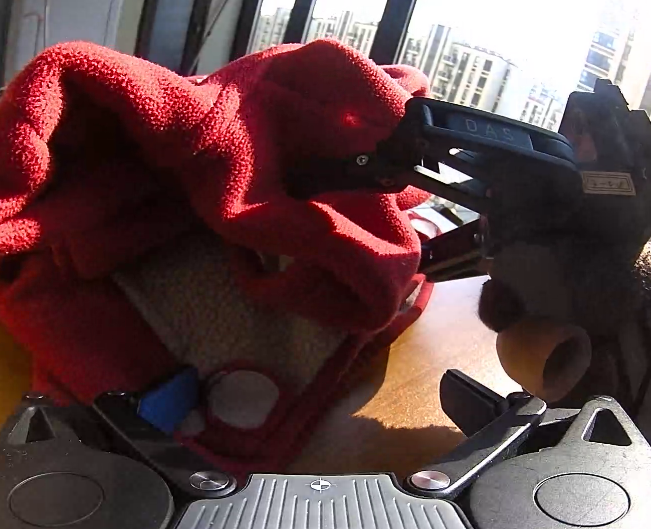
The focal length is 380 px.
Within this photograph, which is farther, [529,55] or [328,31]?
[328,31]

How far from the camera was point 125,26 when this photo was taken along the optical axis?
1651 millimetres

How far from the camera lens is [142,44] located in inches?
70.46

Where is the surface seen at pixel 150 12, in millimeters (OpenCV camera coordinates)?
(-1025, -1512, 1686)

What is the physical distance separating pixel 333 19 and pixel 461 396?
5.805 feet

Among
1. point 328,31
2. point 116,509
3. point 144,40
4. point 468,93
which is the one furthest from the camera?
point 144,40

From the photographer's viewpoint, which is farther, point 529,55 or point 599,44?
point 529,55

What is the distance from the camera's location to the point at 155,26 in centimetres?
176.3

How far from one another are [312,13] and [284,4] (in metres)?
0.362

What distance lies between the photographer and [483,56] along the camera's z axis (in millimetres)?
961

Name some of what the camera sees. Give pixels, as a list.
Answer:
- wooden table (418, 351)
- red fleece garment (198, 116)

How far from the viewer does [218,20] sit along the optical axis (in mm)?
1947

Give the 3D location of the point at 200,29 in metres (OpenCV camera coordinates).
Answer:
(-0.768, -1.473, 1.927)

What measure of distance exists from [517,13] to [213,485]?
49.09 inches

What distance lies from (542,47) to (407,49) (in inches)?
20.21

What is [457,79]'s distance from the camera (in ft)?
3.460

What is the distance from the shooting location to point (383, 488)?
5.9 cm

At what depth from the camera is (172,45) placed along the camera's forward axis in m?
1.903
